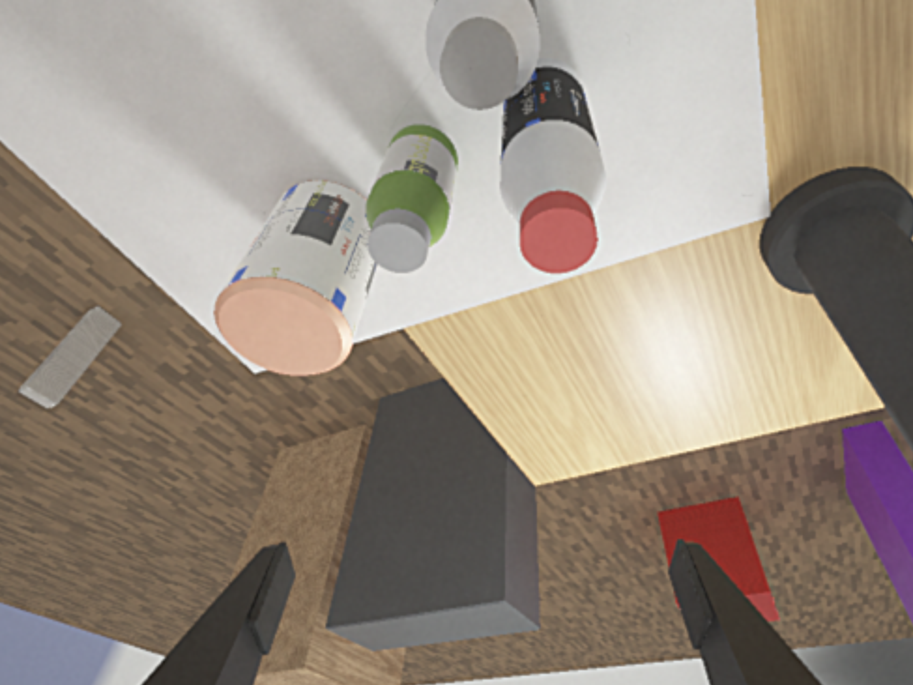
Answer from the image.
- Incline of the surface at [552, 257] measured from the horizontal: 0°
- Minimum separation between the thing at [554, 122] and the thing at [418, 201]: 0.037m
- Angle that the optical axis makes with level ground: 44°
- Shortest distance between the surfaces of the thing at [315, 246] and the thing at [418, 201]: 0.026m
